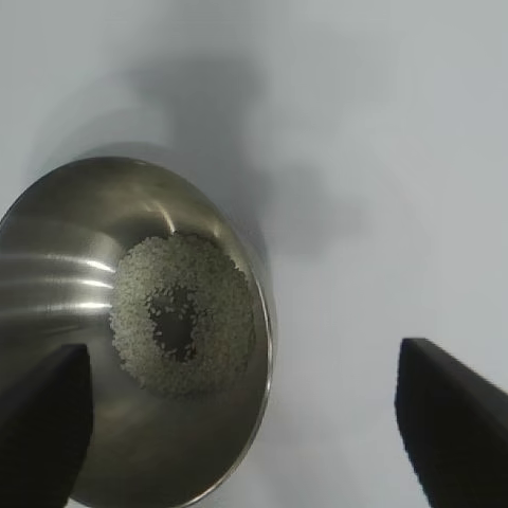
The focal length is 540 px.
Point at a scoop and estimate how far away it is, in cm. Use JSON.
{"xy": [161, 450], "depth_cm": 34.8}
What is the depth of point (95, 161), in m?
0.31
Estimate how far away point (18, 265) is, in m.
0.35
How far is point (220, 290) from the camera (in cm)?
37.3
